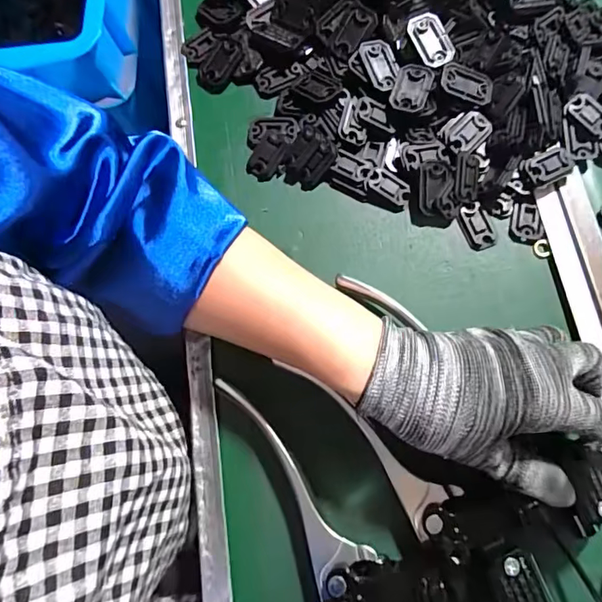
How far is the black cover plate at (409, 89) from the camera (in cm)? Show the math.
Edges: (421, 65), (403, 112)
True span ≈ 3.8 cm
Span in pixels = √((421 − 403)² + (112 − 65)²) = 50 px
Focal length ≈ 470 px
Depth = focal length × true span ÷ span in pixels = 470 × 3.8 ÷ 50 = 35.7 cm
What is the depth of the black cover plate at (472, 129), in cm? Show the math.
Edges: (481, 113), (454, 151)
True span ≈ 3.6 cm
Span in pixels = √((481 − 454)² + (151 − 113)²) = 47 px
Depth = focal length × true span ÷ span in pixels = 470 × 3.6 ÷ 47 = 36.0 cm
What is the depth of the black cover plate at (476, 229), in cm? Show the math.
Edges: (467, 204), (485, 249)
True span ≈ 3.6 cm
Span in pixels = √((485 − 467)² + (249 − 204)²) = 48 px
Depth = focal length × true span ÷ span in pixels = 470 × 3.6 ÷ 48 = 35.2 cm
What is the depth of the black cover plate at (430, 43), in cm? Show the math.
Edges: (417, 15), (444, 65)
True span ≈ 4.5 cm
Span in pixels = √((444 − 417)² + (65 − 15)²) = 57 px
Depth = focal length × true span ÷ span in pixels = 470 × 4.5 ÷ 57 = 37.1 cm
